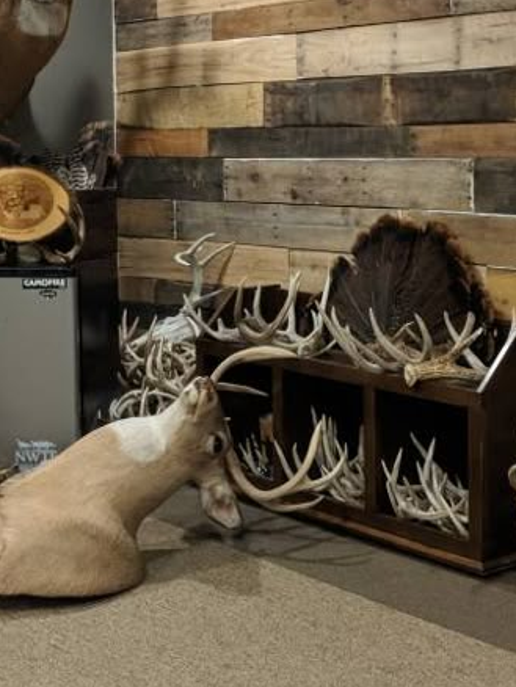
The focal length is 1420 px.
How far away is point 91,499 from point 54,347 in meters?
1.11

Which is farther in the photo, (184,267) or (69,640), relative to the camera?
(184,267)

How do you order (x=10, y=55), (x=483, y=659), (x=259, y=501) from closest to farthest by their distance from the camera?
(x=483, y=659) < (x=259, y=501) < (x=10, y=55)

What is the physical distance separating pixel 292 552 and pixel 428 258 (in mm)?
970

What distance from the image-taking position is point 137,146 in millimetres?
5567

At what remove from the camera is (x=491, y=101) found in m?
4.17

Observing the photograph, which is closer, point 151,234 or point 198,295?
point 198,295

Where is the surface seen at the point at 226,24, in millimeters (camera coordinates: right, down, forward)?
(-114, -1164, 5099)

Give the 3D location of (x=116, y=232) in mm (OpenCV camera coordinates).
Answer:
(-566, -443, 5650)

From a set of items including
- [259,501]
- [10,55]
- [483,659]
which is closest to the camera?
[483,659]

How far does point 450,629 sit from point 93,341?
1.86 meters

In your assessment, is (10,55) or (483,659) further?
(10,55)

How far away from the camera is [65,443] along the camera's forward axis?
15.6 feet

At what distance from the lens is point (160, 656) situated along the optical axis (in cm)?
330

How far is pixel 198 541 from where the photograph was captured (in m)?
4.18

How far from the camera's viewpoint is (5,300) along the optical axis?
15.5 ft

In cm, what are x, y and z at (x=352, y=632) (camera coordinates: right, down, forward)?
(22, 69, 347)

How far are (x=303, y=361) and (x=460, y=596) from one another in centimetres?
92

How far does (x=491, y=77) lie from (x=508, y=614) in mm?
1561

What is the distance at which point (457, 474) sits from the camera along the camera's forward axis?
4.27 metres

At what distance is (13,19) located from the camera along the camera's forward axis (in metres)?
4.78

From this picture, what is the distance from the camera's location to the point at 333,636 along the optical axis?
3445 mm

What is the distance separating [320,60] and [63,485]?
1.81m
